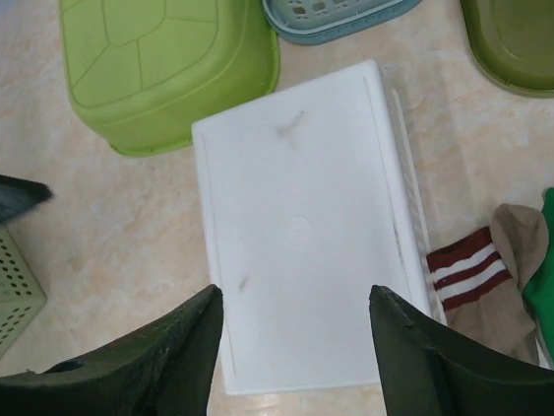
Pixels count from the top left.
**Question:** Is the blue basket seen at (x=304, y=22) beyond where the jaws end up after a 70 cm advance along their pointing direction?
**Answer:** No.

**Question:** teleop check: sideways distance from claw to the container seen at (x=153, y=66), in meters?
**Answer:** Close to 0.16 m to the left.

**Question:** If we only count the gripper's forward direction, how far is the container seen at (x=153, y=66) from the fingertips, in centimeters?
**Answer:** That'd be 33 cm.

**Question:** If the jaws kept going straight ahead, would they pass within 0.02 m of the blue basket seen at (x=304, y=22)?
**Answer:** No.

